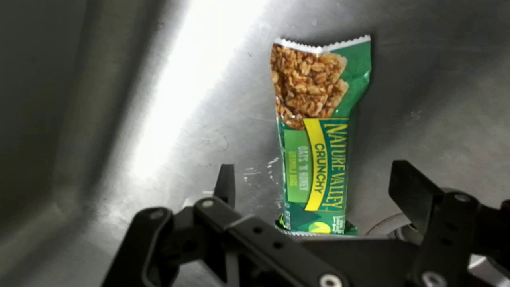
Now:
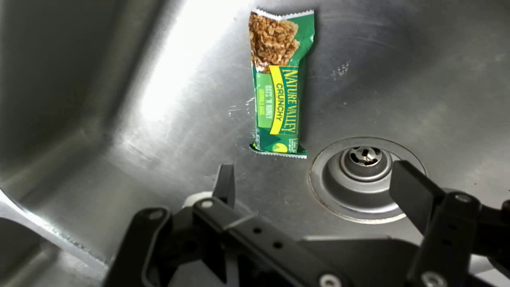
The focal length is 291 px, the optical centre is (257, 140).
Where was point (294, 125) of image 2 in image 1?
[340, 198]
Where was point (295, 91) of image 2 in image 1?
[342, 153]
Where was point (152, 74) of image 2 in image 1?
[140, 130]
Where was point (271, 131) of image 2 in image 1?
[308, 207]
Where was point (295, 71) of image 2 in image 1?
[344, 125]
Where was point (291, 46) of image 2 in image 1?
[335, 89]
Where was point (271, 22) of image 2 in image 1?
[304, 57]
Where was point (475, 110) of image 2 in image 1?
out of view
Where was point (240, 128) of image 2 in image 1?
[260, 196]
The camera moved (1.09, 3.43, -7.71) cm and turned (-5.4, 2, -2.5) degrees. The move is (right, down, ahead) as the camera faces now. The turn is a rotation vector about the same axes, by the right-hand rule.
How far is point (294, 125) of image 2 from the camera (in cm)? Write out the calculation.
In image 1: (340, 198)
Lens distortion: small
Corrected for the turn = (340, 198) rotated by (5.4, -2, 2.5) degrees = (326, 173)
Disparity in y = 173 - 125 = 48 px
Pixels from centre = 173 - 140 = 33 px
Depth = (focal length * move down - pixels from centre * move ahead) / disparity = (291 * 3.43 - 33 * (-7.71)) / 48 = (998.13 - (-254.43)) / 48 = 1252.56 / 48 = 26.1 cm
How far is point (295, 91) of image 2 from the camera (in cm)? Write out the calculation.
In image 1: (342, 153)
Lens distortion: small
Corrected for the turn = (342, 153) rotated by (5.4, -2, 2.5) degrees = (331, 129)
Disparity in y = 129 - 91 = 38 px
Pixels from centre = 129 - 140 = -11 px
Depth = (focal length * move down - pixels from centre * move ahead) / disparity = (291 * 3.43 - (-11) * (-7.71)) / 38 = (998.13 - 84.81) / 38 = 913.32 / 38 = 24.0 cm
